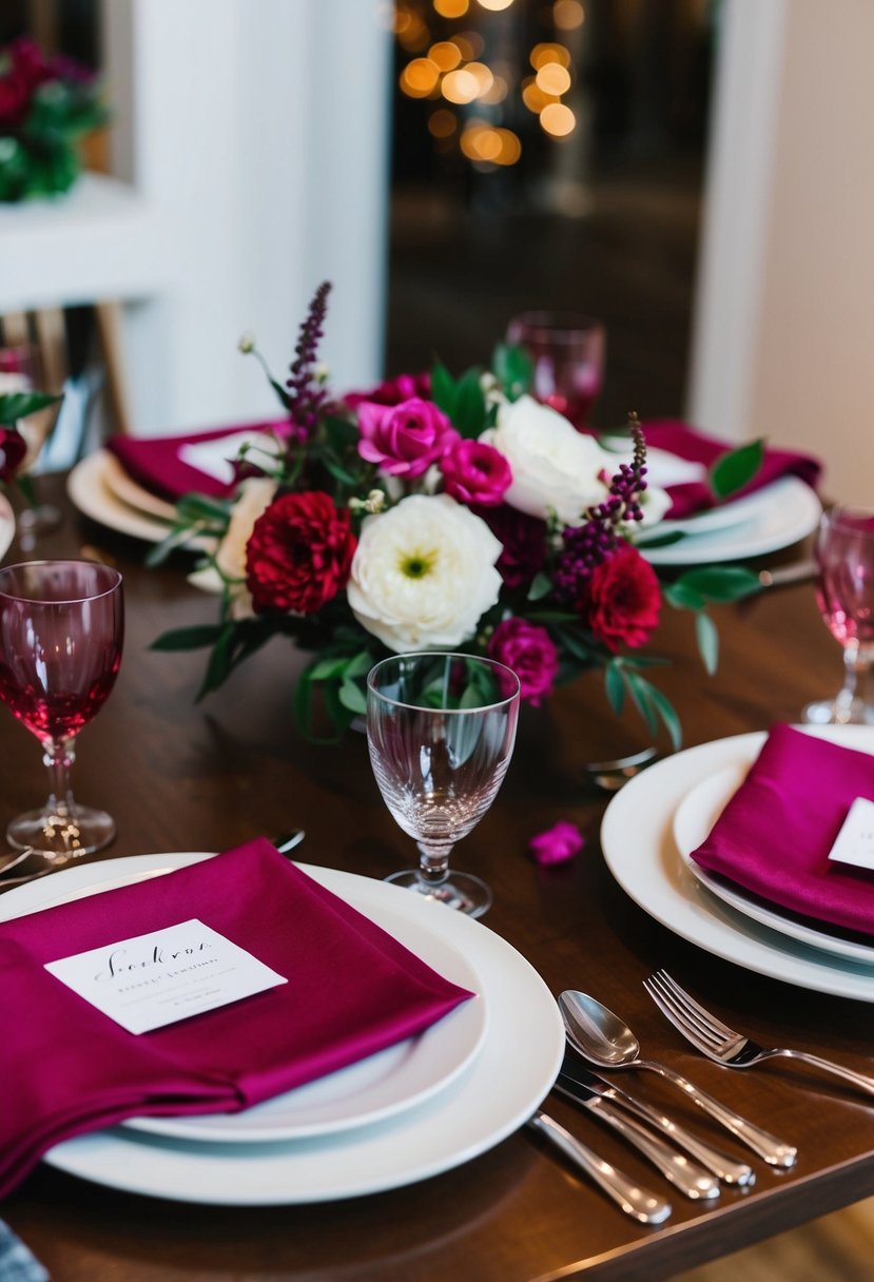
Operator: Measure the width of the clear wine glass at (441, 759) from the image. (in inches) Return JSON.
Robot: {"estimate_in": 3.1}
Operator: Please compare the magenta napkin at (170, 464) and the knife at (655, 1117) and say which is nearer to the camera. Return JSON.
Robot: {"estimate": "knife"}
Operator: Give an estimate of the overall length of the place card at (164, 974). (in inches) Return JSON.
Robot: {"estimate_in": 4.7}
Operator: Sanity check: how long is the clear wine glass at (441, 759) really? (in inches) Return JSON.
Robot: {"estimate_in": 5.5}
